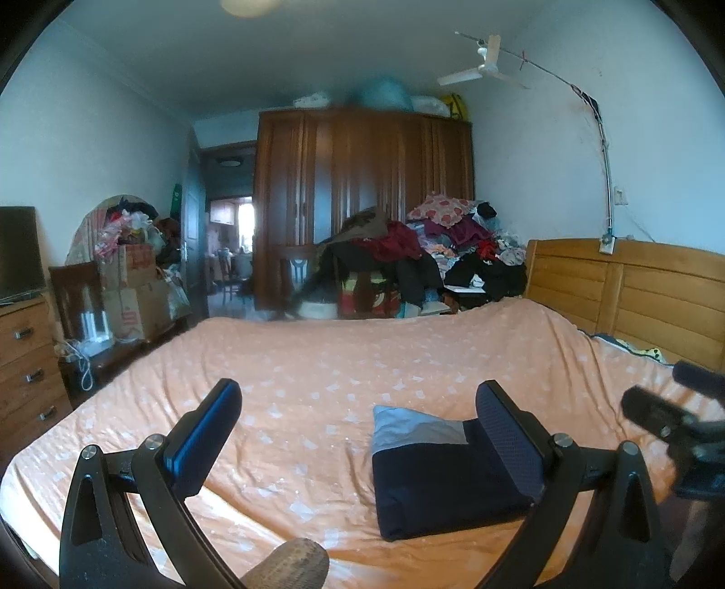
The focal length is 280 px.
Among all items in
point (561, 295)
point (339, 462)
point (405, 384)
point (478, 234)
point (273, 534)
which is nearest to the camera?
point (273, 534)

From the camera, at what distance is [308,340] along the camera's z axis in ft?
3.817

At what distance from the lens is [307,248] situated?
83.91 inches

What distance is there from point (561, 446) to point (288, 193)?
237.4 centimetres

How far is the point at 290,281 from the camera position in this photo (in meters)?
2.197

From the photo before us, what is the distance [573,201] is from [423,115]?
148.8 cm

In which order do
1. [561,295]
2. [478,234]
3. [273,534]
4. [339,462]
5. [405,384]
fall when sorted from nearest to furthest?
1. [273,534]
2. [339,462]
3. [405,384]
4. [561,295]
5. [478,234]

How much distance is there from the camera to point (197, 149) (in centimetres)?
216.8

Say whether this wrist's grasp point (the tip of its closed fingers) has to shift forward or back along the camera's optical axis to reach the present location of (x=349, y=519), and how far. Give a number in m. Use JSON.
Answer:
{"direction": "forward", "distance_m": 0.215}

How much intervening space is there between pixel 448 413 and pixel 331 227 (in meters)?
1.823

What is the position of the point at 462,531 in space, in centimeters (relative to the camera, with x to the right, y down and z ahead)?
(16.0, 35.8, 30.4)

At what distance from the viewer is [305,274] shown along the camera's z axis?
2138mm

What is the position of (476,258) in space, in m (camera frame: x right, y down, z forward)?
(0.756, -0.286, 1.691)

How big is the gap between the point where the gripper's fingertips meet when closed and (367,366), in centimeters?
84.6

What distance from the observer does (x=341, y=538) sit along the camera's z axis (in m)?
0.305

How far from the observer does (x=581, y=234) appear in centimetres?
107.6

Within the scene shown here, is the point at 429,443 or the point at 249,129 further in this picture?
the point at 249,129

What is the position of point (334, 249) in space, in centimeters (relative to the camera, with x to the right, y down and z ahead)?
(-16.7, -34.1, 176.7)

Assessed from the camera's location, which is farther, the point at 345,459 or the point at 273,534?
the point at 345,459

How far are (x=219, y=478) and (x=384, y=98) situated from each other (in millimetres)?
2538

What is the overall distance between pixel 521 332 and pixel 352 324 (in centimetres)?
81.5

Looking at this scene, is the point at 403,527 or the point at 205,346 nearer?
the point at 403,527

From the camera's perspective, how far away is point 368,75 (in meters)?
1.740

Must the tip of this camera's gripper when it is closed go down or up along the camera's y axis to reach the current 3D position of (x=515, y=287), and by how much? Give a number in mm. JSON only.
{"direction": "up", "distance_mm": 127}

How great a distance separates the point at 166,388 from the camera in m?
0.664

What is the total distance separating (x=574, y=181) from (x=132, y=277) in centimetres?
261.5

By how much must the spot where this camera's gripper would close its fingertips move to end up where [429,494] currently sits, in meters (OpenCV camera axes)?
(0.116, 0.282, 0.243)
